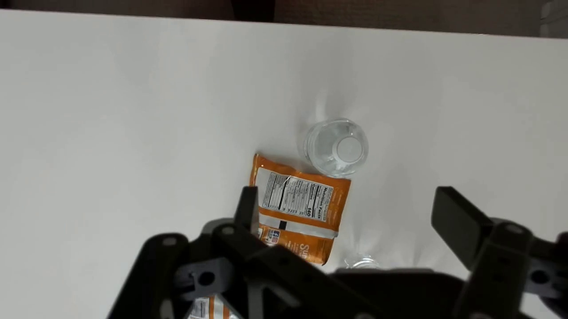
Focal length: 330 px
Not the pixel distance, the real one: how far is the bottle @ (348, 150) from the orange packet @ (306, 199)?
=> 0.183 m.
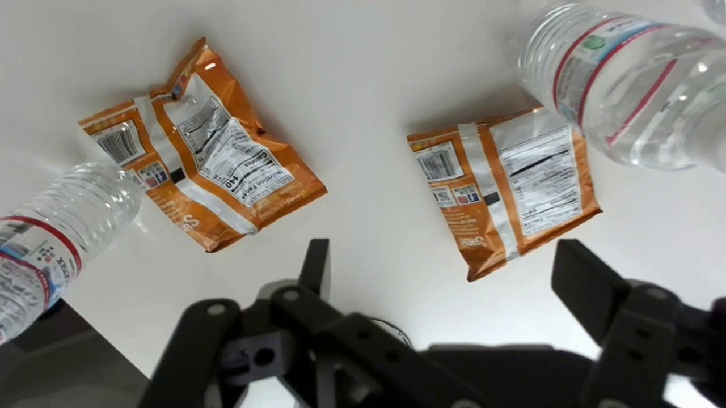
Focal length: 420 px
Not the pixel distance, the real one: how far is the spot at (177, 255) from the white nutrition panel @ (541, 181)?
=> 0.358 m.
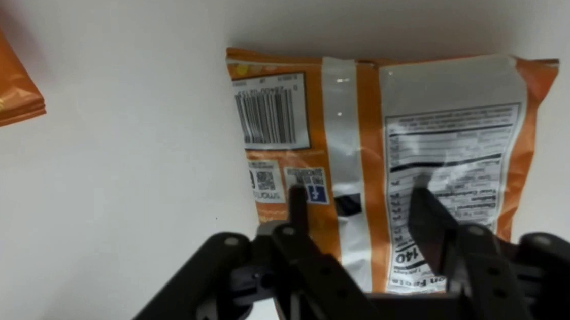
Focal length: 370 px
Not the pixel distance, the real one: how far is the printed nutrition panel @ (452, 167) from the spot at (457, 17)?
=> 0.066 m.
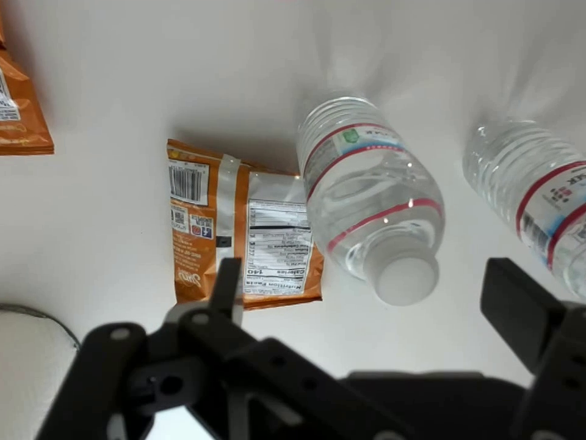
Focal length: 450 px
Not the pixel distance, the real one: how far is the spot at (257, 115) from the orange snack bag @ (246, 226)?
=> 0.085 m.
